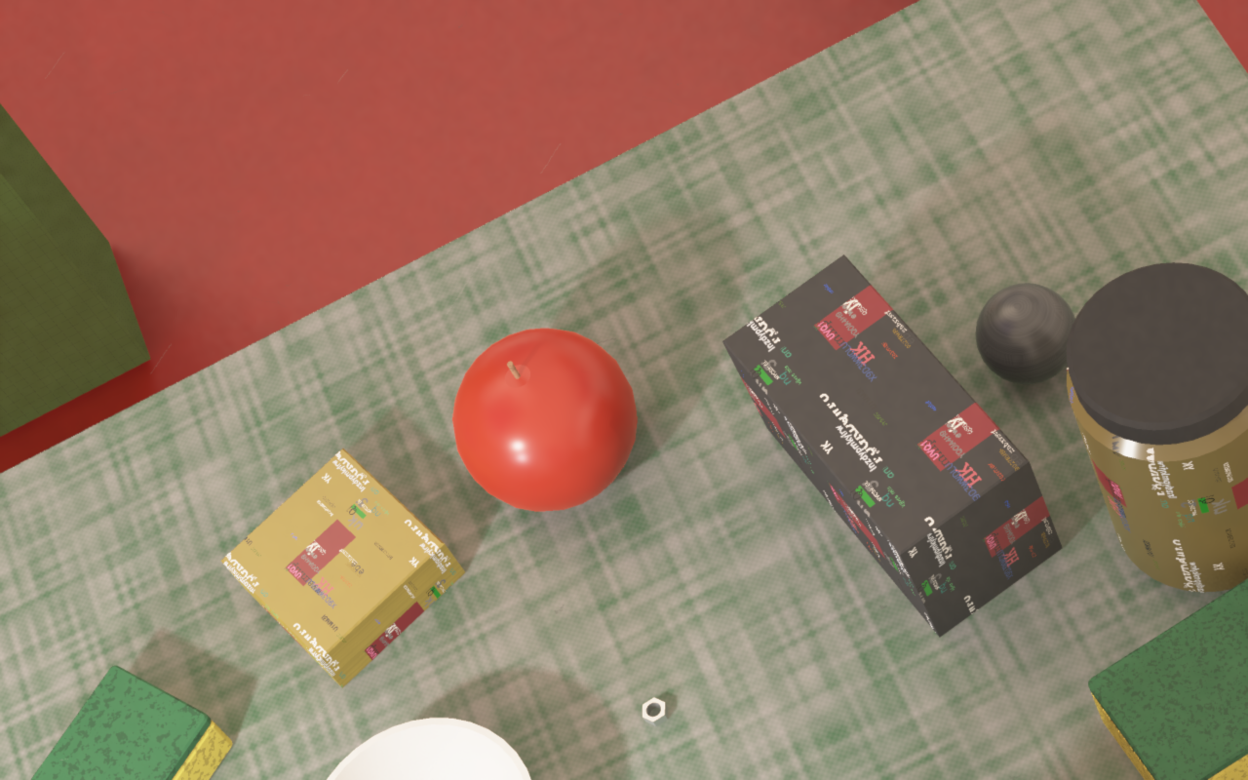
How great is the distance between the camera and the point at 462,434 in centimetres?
132.2

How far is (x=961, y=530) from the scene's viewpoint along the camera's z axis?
122.2cm

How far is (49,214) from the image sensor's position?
92.40 inches

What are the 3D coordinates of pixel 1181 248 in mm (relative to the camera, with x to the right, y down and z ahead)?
(239, -61, 1332)

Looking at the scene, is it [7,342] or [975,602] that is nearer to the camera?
[975,602]

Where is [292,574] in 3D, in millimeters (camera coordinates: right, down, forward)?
(-144, 80, 1347)

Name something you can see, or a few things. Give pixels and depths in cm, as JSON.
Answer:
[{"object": "box", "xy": [343, 566], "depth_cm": 134.1}, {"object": "ball", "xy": [1025, 332], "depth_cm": 128.6}]

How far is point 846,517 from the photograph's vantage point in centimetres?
129.1

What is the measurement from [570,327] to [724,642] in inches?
7.28

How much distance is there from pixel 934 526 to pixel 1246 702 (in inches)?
5.38

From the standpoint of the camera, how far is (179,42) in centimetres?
263.2

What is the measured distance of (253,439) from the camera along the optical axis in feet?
4.687

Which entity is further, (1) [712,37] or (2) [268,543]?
(1) [712,37]

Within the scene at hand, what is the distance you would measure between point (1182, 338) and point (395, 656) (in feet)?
1.265

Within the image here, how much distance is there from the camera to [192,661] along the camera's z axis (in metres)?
1.375

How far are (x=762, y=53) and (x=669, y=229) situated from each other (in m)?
1.039

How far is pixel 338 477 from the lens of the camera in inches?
53.81

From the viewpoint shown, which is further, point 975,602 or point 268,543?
point 268,543
